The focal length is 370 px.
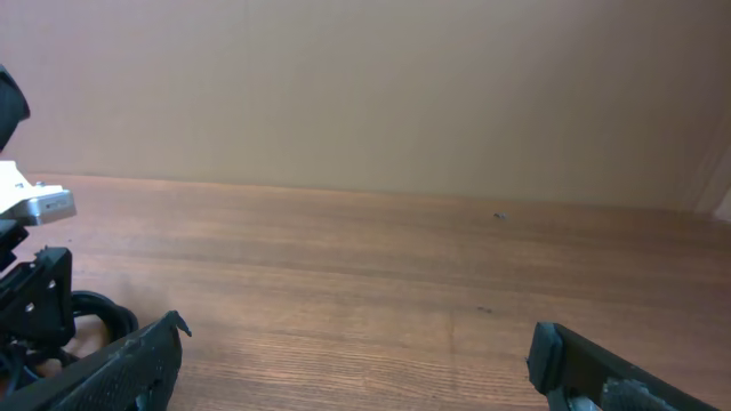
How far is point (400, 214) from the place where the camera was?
0.572m

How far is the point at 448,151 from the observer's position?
60.6cm

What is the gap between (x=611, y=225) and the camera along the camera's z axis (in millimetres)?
564

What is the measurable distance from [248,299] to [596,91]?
22.36 inches

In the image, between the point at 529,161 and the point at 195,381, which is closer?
the point at 195,381

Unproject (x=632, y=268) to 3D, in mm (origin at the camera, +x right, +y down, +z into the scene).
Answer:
(339, 80, 460)

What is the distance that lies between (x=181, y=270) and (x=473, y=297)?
329 millimetres

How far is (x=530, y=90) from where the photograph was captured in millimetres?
559

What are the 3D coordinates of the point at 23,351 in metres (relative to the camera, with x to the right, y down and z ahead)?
(-0.241, 0.104, 0.262)

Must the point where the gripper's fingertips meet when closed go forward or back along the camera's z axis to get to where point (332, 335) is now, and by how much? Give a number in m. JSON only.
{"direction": "forward", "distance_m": 0.249}

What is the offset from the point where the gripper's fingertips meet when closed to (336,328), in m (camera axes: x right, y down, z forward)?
(-0.024, 0.082, 0.256)

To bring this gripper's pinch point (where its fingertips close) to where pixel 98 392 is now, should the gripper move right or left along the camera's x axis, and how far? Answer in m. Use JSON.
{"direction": "left", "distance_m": 0.047}

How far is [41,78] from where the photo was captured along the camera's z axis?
23.57 inches

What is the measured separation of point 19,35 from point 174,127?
0.258 metres

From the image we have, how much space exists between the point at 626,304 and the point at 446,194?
306mm

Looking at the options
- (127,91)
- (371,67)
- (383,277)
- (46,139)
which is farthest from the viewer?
(46,139)

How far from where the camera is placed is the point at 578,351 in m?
0.078

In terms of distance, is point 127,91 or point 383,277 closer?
point 383,277

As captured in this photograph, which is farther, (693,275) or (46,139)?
(46,139)

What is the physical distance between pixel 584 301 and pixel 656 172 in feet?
1.139

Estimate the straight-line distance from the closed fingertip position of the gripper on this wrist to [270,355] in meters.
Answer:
0.256

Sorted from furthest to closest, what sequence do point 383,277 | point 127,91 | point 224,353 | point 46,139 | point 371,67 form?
point 46,139 > point 127,91 > point 371,67 > point 383,277 > point 224,353

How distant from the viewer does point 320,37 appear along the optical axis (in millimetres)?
546

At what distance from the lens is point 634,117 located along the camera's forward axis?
1.844 ft

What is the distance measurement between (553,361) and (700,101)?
2.219 ft

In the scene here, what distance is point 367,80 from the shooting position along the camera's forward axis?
0.569 meters

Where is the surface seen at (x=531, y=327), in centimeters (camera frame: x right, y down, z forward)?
(16.7, 12.0, 36.2)
